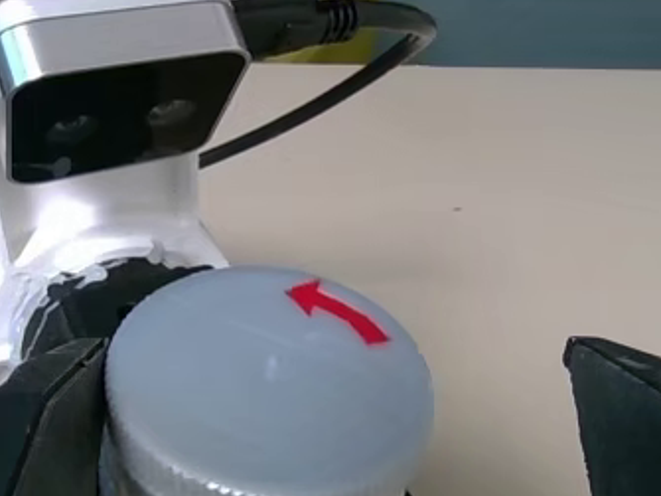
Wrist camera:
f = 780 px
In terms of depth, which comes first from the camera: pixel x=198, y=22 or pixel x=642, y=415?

pixel x=642, y=415

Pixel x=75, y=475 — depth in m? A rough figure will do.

0.10 m

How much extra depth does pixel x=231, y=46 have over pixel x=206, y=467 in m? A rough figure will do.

0.05 m

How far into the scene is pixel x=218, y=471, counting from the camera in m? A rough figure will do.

0.11 m

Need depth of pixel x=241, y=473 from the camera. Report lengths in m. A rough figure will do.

0.11 m

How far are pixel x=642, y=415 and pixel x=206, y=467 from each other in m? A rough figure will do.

0.06 m

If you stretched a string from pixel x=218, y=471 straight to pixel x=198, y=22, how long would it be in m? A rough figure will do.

0.09 m

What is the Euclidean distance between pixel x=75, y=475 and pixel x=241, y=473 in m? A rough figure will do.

0.02 m

